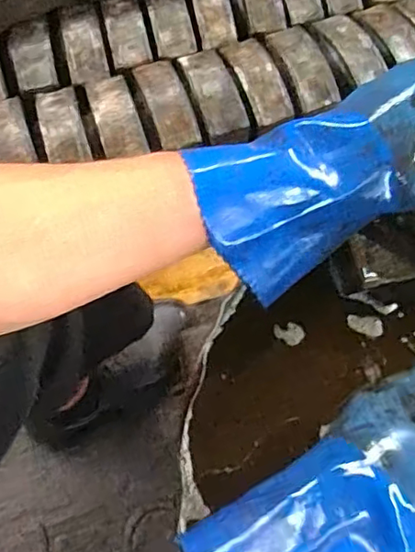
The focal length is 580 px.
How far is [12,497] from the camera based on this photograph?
2.732 feet

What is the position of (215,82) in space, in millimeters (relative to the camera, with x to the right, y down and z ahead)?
(12, -302, 867)

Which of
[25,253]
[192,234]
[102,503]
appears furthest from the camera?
[102,503]

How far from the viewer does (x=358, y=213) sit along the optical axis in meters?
0.355

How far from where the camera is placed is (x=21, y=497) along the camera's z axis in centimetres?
83.3

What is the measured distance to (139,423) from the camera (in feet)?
2.827

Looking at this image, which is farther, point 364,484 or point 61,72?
point 61,72

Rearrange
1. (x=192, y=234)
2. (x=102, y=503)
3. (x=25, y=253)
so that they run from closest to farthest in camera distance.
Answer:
(x=25, y=253) → (x=192, y=234) → (x=102, y=503)

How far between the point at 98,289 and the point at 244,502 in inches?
5.36

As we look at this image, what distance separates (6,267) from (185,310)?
590mm

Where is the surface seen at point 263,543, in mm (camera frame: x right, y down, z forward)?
(27, 129, 300)

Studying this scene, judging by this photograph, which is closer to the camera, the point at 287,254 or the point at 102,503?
the point at 287,254

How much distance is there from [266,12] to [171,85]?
21.5cm

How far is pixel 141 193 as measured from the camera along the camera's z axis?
317 mm

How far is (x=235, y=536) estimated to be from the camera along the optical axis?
30.3 centimetres

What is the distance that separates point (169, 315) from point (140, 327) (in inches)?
7.38

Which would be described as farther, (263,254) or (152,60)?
(152,60)

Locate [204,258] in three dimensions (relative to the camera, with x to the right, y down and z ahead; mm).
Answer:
(-6, -33, 961)

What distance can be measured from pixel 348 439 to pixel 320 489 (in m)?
0.031

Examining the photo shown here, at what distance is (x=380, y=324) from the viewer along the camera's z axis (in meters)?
0.594

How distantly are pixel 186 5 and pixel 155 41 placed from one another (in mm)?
91

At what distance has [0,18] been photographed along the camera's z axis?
2.842 feet

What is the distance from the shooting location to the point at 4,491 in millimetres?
834
